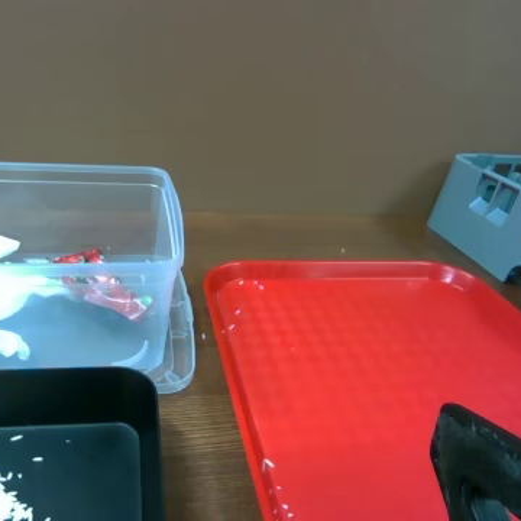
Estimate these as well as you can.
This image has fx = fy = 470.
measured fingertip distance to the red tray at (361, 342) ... 13.4 inches.
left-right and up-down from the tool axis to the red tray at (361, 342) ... Right 5.2 inches, down 6.6 inches.
